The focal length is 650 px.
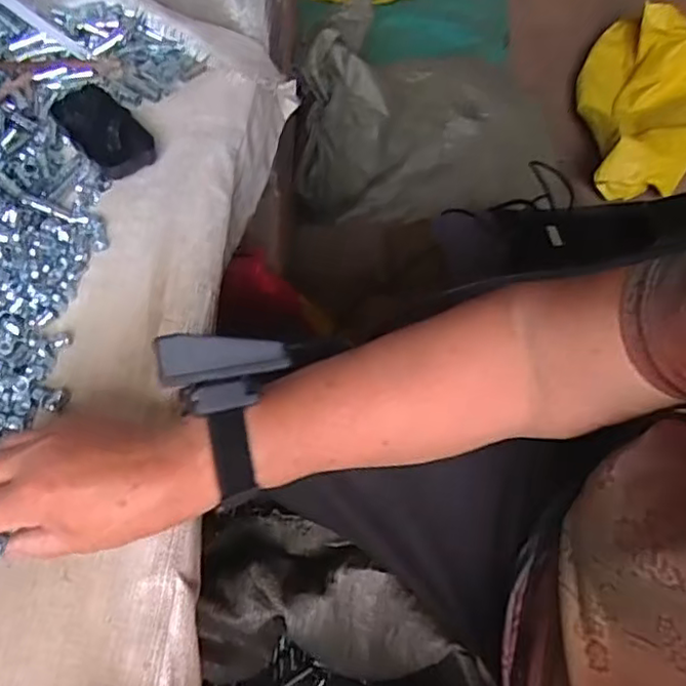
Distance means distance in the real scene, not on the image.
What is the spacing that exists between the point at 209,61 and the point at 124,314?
0.881 ft

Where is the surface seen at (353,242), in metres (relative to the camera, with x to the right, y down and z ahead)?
(0.018, -0.205, 1.315)

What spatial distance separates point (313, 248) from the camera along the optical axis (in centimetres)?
129.9

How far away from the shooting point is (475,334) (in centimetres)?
36.4

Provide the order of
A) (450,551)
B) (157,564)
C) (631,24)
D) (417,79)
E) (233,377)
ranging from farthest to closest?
(631,24)
(417,79)
(450,551)
(157,564)
(233,377)

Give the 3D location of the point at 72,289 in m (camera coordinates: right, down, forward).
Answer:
(-0.203, -0.040, 0.467)

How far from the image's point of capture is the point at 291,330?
82.2cm

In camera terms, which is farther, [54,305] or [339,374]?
[54,305]

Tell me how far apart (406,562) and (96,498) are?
0.231 meters

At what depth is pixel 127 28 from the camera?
578 mm

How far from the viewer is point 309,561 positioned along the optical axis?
64.5 cm

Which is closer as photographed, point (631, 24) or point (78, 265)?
point (78, 265)

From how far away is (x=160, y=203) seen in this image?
504 mm

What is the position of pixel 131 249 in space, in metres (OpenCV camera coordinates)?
(-0.163, -0.072, 0.485)

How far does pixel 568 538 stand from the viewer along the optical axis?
0.356 meters

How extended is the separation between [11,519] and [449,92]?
1199mm

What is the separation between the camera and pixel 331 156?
1.169 m

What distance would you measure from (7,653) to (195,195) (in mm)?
332

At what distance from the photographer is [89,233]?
19.20 inches

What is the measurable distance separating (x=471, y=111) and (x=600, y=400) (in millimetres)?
1056

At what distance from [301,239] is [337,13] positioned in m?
0.420

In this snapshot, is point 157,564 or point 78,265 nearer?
point 157,564

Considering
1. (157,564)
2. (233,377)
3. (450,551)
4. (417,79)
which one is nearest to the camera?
(233,377)
